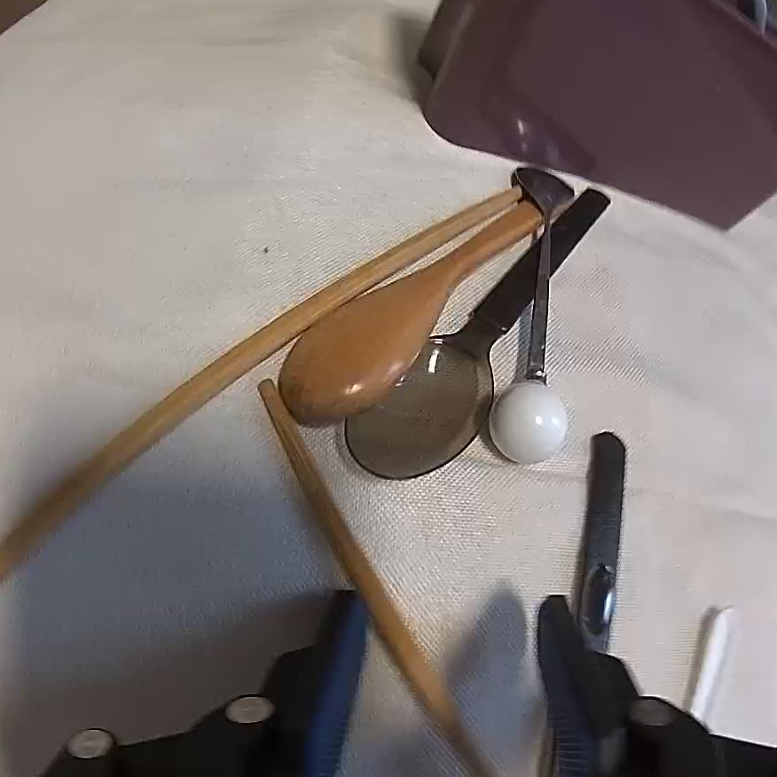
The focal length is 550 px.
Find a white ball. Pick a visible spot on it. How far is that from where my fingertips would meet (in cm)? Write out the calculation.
Where the fingertips would meet: pixel (447, 605), depth: about 13.1 cm
White ball: pixel (527, 417), depth: about 14.0 cm
Forward = object depth - fingertip depth = 14.0 - 13.1 = 0.9 cm
Right of the fingertips: about 2.0 cm
Down from the fingertips: about -4.6 cm
Total distance = sqrt(forward^2 + right^2 + down^2) = sqrt(0.9^2 + 2.0^2 + (-4.6)^2) = 5.1 cm
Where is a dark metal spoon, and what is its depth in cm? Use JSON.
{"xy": [434, 412], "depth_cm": 14.2}
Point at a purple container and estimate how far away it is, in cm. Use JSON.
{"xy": [571, 52], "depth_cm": 14.5}
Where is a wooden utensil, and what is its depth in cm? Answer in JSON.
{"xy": [394, 632], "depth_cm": 12.3}
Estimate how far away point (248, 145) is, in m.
0.156
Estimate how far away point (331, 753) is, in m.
0.081
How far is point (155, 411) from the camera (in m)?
0.120
